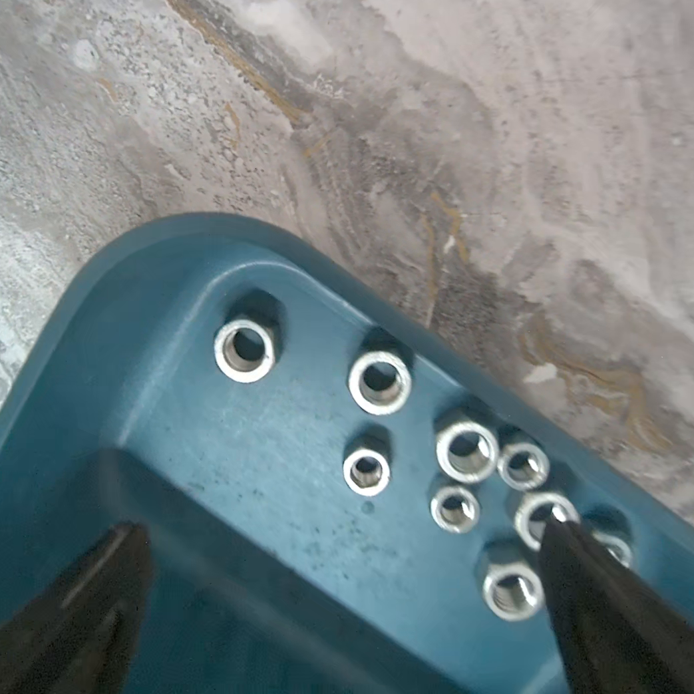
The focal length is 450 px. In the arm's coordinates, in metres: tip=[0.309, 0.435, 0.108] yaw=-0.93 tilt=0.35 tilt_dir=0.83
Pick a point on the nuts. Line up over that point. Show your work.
Nuts: pixel (378, 380)
Spot straight below the gripper: (366, 403)
Offset right in the picture ≈ 0.005 m
Offset up in the picture ≈ 0.005 m
Picture right, in the arm's axes = (cos(yaw), sin(yaw)) = (cos(-0.93), sin(-0.93)) = (0.598, -0.802)
Picture up, in the arm's axes = (-sin(yaw), cos(yaw)) = (0.802, 0.598)
Move = offset right × picture right + offset up × picture up = 0.005 × (0.598, -0.802) + 0.005 × (0.802, 0.598) = (0.007, -0.001) m
New position = tip + move = (0.309, 0.435) + (0.007, -0.001) = (0.316, 0.434) m
Length of the move = √(0.007² + (-0.001)²) = 0.007 m
Lined up before the move (within 0.02 m)? 0.007 < 0.02, so yes
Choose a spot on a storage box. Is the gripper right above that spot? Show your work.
Storage box: pixel (26, 380)
Spot straight below the gripper: (366, 403)
Offset right in the picture ≈ -0.091 m
Offset up in the picture ≈ 0.024 m
Picture right, in the arm's axes = (cos(yaw), sin(yaw)) = (cos(-0.93), sin(-0.93)) = (0.598, -0.802)
Picture up, in the arm's axes = (-sin(yaw), cos(yaw)) = (0.802, 0.598)
Move = offset right × picture right + offset up × picture up = -0.091 × (0.598, -0.802) + 0.024 × (0.802, 0.598) = (-0.035, 0.087) m
New position = tip + move = (0.309, 0.435) + (-0.035, 0.087) = (0.274, 0.522) m
Length of the move = √((-0.035)² + 0.087²) = 0.094 m
Lined up (within 0.02 m)? 0.094 ≥ 0.02, so no
